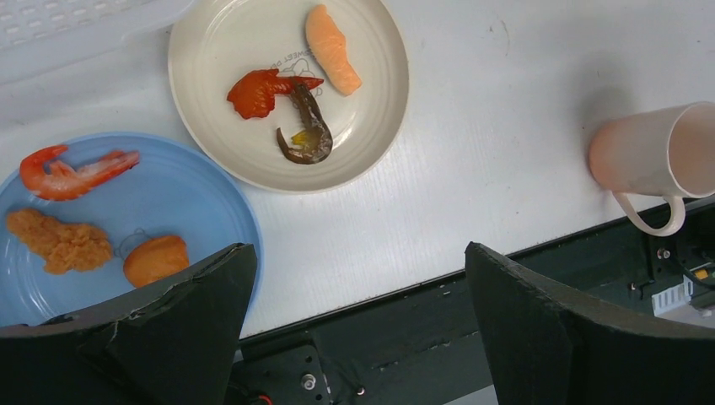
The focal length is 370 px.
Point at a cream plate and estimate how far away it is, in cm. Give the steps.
Position in the image: (237, 37)
Edges: (174, 96), (407, 96)
Span in pixels = 407 − 174 = 233 px
Real span ≈ 19.5 cm
Depth = focal length × real span ÷ span in pixels = 370 × 19.5 ÷ 233 = 31.0 cm
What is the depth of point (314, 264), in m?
0.343
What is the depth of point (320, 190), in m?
0.313
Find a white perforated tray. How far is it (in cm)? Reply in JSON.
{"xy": [83, 34], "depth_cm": 19.9}
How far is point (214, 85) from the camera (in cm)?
30.9
